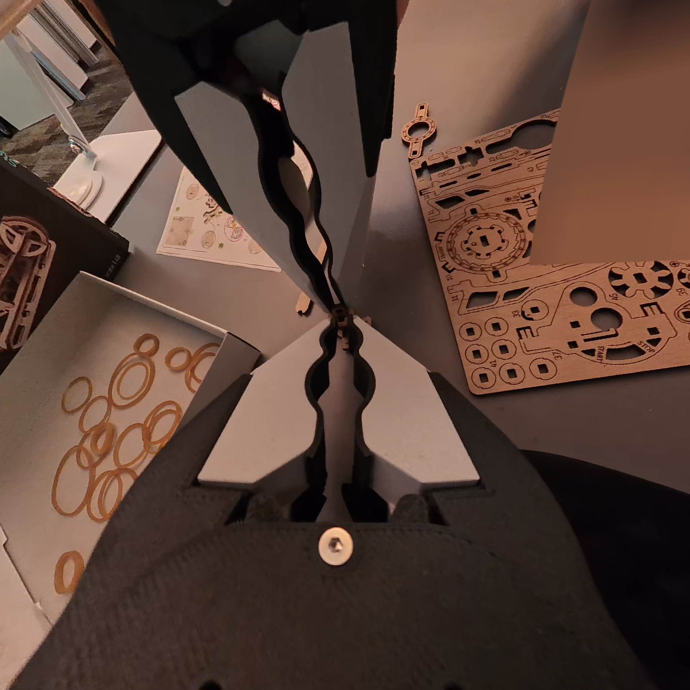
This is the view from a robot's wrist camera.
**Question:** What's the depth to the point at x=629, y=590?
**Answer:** 0.086 m.

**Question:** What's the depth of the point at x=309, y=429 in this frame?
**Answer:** 0.076 m.

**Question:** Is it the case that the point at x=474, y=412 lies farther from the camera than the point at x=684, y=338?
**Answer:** Nope.

